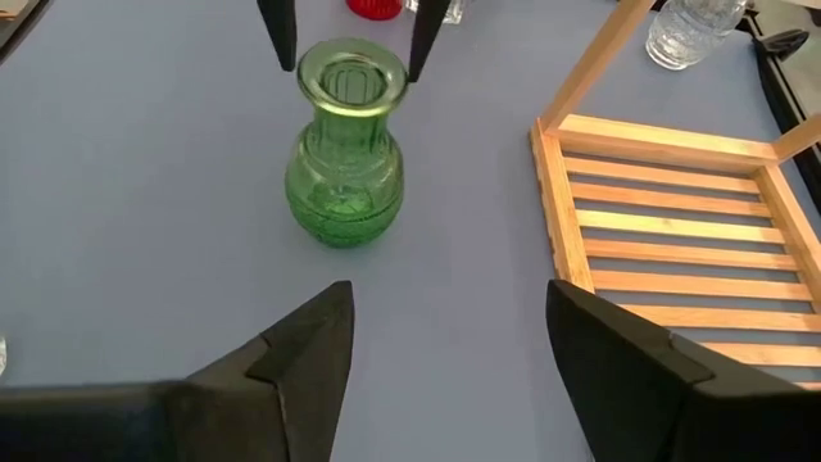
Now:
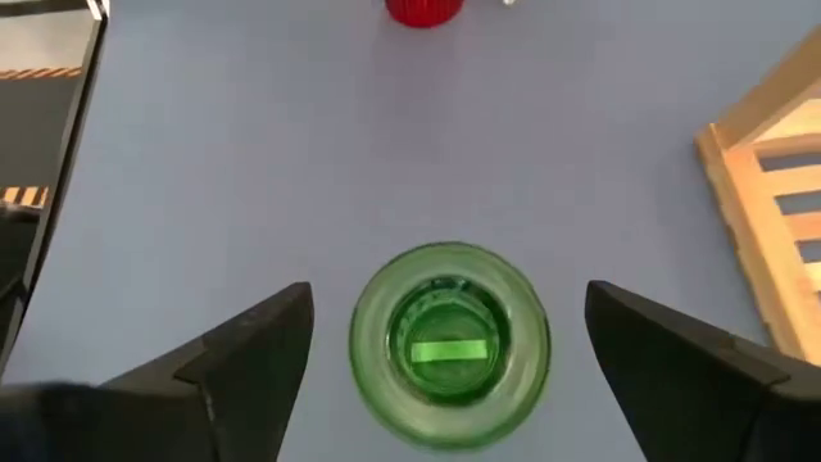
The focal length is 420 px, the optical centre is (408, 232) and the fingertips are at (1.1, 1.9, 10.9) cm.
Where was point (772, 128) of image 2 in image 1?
[567, 124]
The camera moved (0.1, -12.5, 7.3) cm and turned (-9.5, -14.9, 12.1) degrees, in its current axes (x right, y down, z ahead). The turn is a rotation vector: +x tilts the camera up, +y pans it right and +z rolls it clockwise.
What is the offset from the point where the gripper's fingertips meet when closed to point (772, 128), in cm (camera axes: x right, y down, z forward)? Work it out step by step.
In image 1: (567, 124)
Lens distortion: small
Without the rotation = (567, 124) rotated by (9.5, 14.9, -12.1) degrees = (684, -29)
Shift in y = -29 - 128 = -157 px
Pixels from centre = -29 - 232 = -261 px
Depth = (focal length * move down - pixels from centre * move ahead) / shift = (420 * (-12.5) - (-261) * 7.3) / (-157) = (-5250 - (-1905.3)) / (-157) = -3344.7 / (-157) = 21.3 cm
Right of the camera ≈ 18.8 cm
Down from the camera ≈ -5.3 cm
From the fingertips = (right, down, depth) - fingertips = (18.8, -5.3, 21.3) - (1.1, 1.9, 10.9) = (17.7, -7.2, 10.4) cm
Would the fingertips close on that exact spot? no
